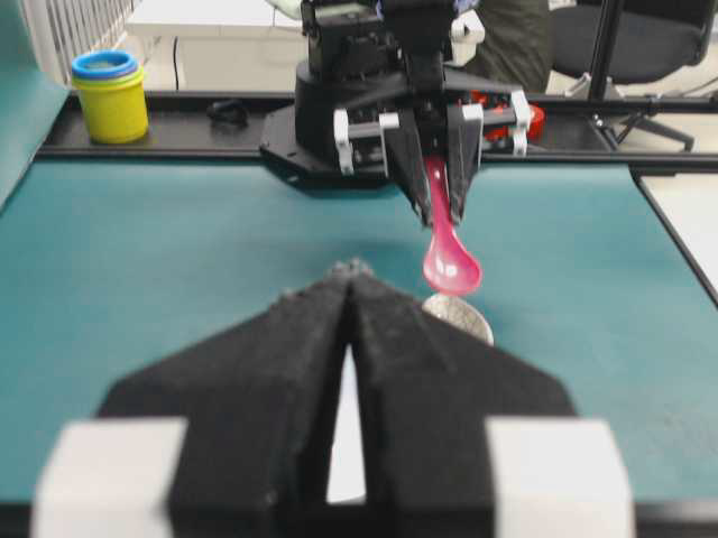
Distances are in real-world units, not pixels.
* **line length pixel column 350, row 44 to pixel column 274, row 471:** 0.636m
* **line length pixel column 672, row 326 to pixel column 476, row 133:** 0.230m
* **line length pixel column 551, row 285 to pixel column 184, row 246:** 0.320m
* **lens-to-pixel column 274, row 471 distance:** 0.055m
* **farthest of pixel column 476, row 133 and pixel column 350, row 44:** Pixel column 350, row 44
